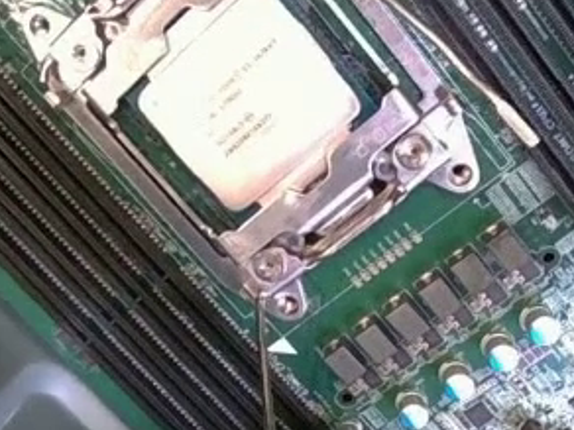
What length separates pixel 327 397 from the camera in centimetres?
21.8

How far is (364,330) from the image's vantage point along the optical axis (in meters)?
0.204

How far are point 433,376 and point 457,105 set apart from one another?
7.5 centimetres

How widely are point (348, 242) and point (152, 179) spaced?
0.054 m

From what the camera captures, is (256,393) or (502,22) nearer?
(502,22)

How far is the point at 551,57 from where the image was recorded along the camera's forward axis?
0.184 metres

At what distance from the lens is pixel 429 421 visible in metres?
0.217

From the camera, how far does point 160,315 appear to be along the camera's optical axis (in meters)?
0.211

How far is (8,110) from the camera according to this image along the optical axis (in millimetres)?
199

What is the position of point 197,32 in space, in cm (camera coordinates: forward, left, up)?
(18.8, 2.1, 4.2)

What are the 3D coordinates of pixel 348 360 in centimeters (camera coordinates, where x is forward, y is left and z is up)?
(20.6, -1.7, -3.9)

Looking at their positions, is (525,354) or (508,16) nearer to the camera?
(508,16)

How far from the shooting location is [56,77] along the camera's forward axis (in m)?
0.199

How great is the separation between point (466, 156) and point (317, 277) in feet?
0.163

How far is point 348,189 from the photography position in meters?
0.194

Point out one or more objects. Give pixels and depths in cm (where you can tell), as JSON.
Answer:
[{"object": "thin wire lever", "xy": [268, 397]}, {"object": "motherboard", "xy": [506, 291], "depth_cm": 20.5}, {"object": "cpu", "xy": [244, 120], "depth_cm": 19.1}]

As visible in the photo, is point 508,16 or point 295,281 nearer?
point 508,16

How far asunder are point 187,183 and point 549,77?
9.2 centimetres
